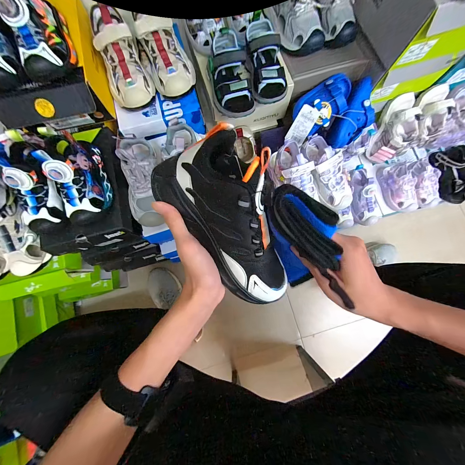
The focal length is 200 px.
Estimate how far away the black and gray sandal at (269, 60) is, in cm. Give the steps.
Edge pixels: (258, 16), (272, 103)
Physical size ≈ 19.5 cm
Size in the image = √((272 − 258)² + (103 − 16)²) = 88 px
Distance = focal length × physical size / size in the image = 200 × 19.5 / 88 = 44.3 cm
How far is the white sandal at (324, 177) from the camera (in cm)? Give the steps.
Edge pixels: (315, 134), (345, 208)
Physical size ≈ 18.7 cm
Size in the image = √((345 − 315)² + (208 − 134)²) = 80 px
Distance = focal length × physical size / size in the image = 200 × 18.7 / 80 = 46.8 cm
